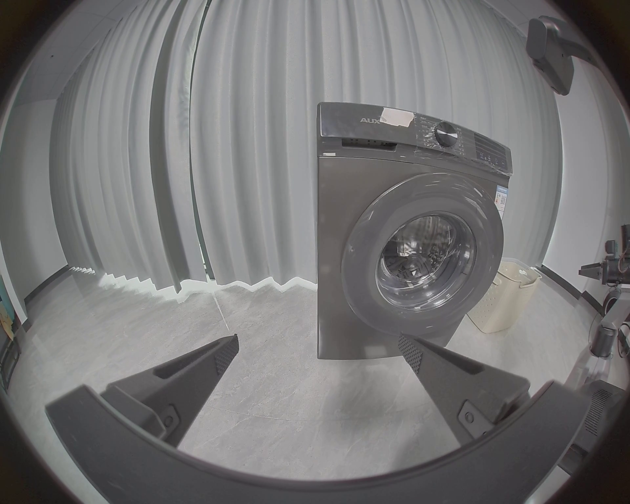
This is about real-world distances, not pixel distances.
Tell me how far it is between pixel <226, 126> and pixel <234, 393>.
1.216 m
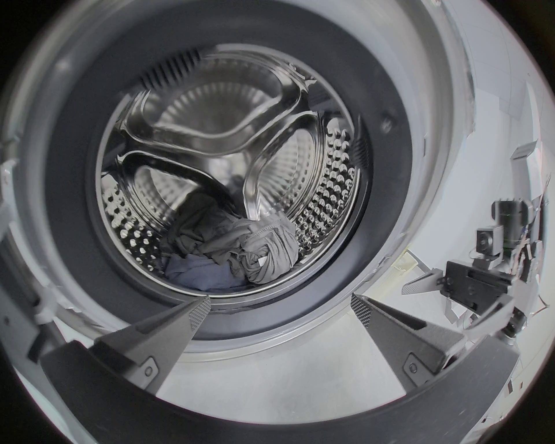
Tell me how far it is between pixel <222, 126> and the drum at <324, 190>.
0.301 m
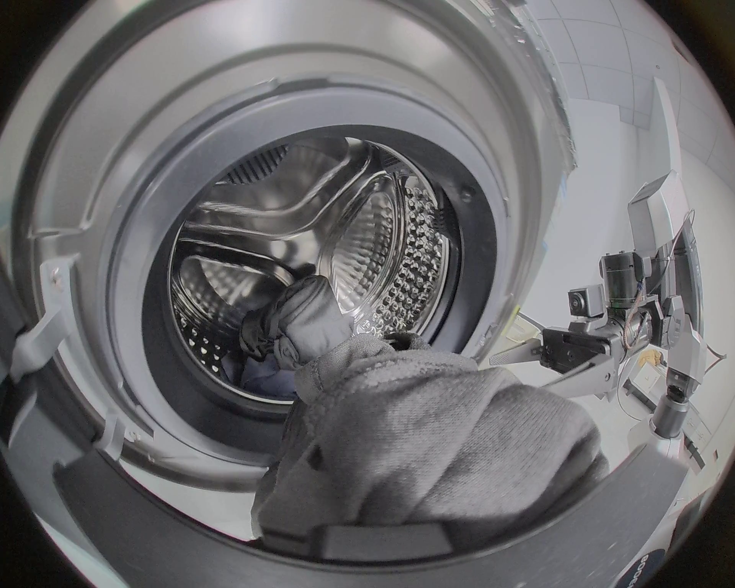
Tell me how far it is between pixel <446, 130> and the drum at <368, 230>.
0.374 m
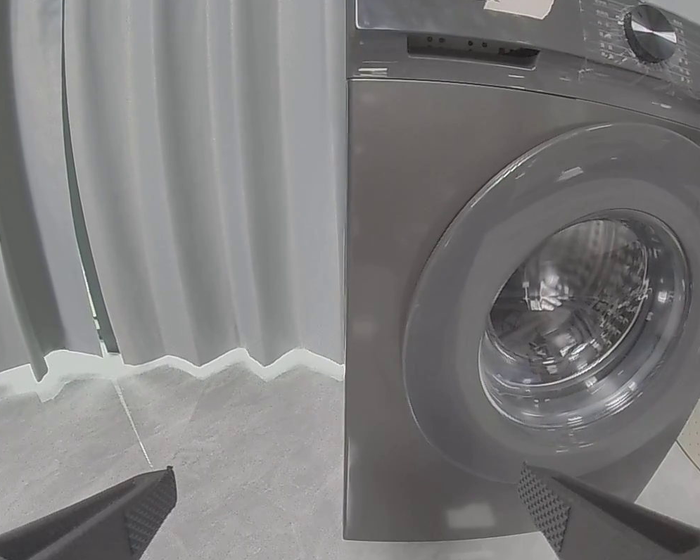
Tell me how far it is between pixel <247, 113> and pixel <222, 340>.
0.650 m
